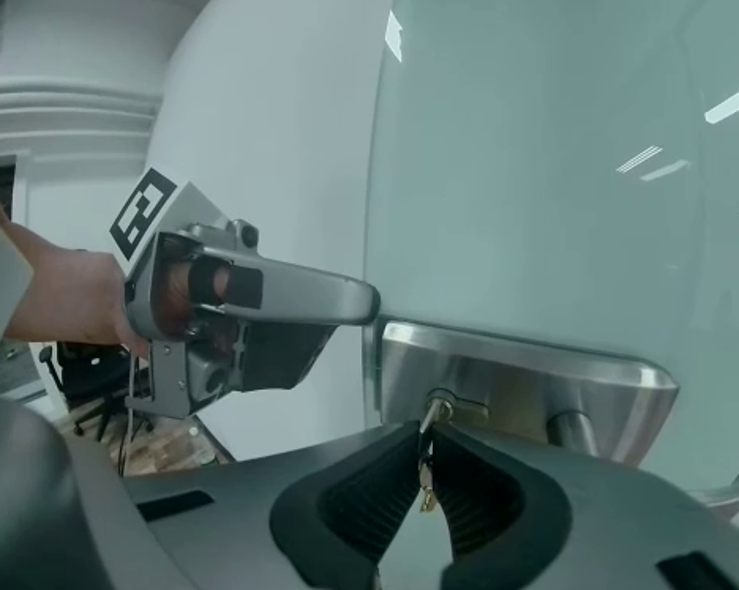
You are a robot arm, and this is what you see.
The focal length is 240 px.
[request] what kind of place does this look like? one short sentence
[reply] it looks like an indoor room, maybe an office, with white walls and a glass door.
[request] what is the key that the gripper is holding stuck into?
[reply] the lock on the metal fitting
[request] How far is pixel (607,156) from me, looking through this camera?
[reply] It's about 6.9 centimeters away.
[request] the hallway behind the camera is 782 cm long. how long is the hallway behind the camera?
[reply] 782 cm
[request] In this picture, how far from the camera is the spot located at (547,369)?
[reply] Close to 9.0 centimeters.
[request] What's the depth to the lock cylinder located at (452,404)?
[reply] About 12.1 centimeters from the camera.
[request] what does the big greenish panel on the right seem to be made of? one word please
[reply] glass
